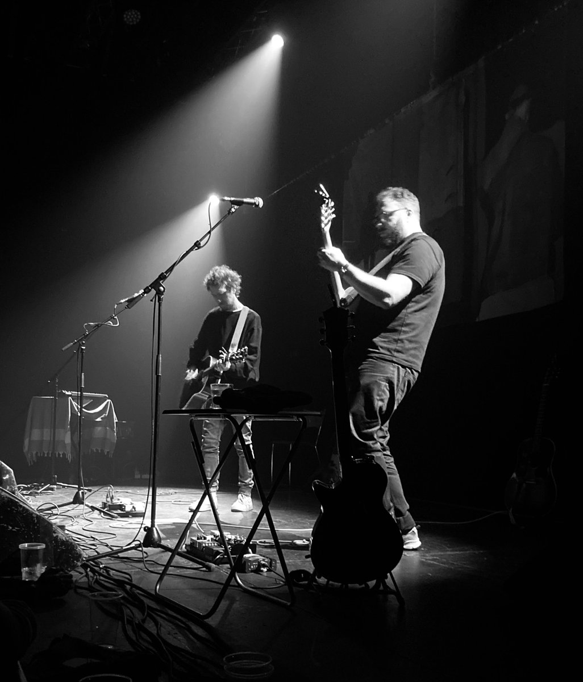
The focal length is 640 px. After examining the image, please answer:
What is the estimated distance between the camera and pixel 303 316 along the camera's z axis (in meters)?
7.38

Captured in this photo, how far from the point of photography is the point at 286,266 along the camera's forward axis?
7840 mm

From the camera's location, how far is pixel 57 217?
8531 mm

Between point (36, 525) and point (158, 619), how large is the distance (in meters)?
0.89

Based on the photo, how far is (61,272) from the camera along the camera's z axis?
8.55 m

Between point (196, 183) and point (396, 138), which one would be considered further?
point (196, 183)

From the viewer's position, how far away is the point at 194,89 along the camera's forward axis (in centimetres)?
825

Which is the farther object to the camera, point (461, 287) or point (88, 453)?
point (88, 453)

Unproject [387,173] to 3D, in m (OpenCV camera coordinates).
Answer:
(0.88, -1.53, 5.81)

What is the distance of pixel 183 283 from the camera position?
29.0ft

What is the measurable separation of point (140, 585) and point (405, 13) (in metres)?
5.38

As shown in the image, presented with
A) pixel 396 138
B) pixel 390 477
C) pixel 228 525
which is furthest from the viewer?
pixel 396 138

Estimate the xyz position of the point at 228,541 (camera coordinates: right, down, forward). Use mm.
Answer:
(-297, 948, 3010)

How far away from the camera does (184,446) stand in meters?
8.45

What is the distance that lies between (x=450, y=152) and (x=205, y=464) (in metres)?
3.09

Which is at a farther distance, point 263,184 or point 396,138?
point 263,184

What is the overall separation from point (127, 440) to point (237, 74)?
4.73 metres

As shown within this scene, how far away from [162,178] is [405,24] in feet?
14.0

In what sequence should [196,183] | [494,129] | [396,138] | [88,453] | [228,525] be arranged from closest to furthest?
1. [228,525]
2. [494,129]
3. [396,138]
4. [88,453]
5. [196,183]

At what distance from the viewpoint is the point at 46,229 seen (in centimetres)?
848

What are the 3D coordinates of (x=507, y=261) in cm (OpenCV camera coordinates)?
(149, -55, 439)

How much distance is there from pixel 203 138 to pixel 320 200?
5914mm

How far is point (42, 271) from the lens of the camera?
8.47 m
